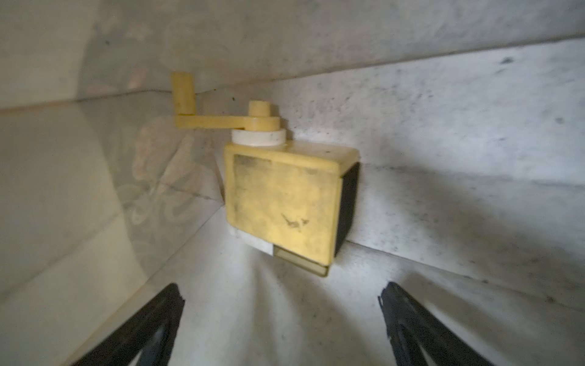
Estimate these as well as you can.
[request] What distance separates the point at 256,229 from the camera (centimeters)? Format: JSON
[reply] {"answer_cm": 12.3}
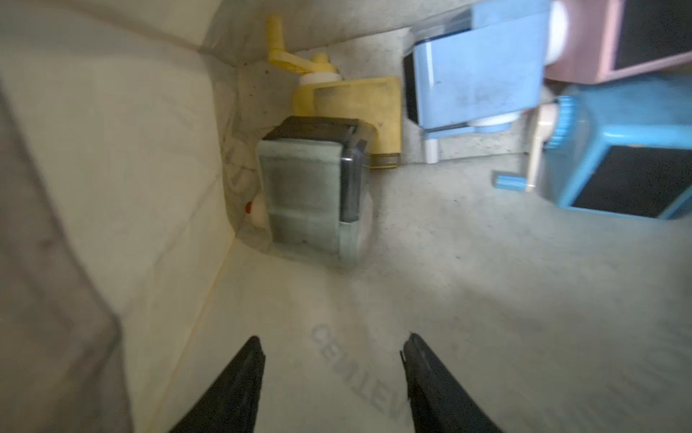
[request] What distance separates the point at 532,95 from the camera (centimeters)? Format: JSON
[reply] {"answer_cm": 14.2}
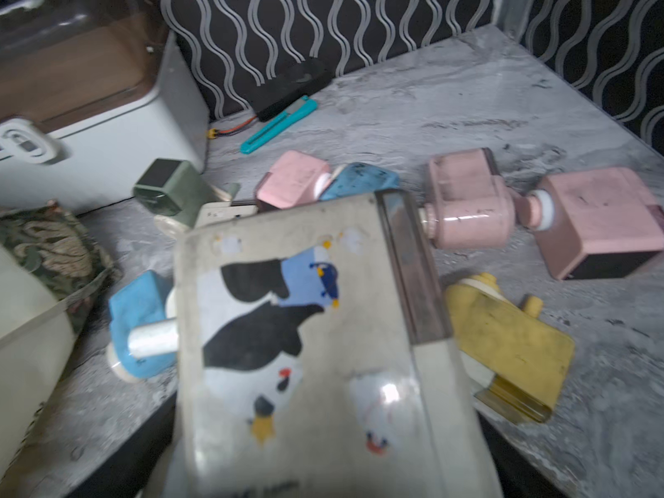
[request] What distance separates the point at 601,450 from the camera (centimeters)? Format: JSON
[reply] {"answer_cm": 20.2}
